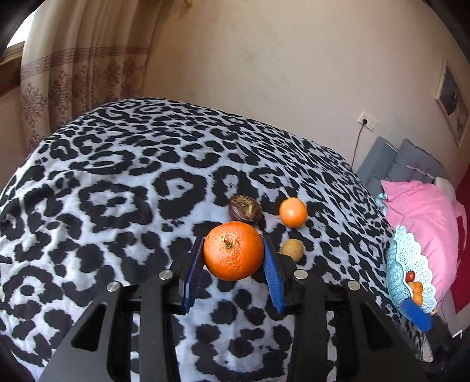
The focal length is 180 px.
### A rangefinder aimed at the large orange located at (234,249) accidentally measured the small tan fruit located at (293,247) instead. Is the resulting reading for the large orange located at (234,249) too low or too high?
too high

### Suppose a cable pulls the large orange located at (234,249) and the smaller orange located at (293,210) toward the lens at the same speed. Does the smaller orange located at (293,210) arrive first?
no

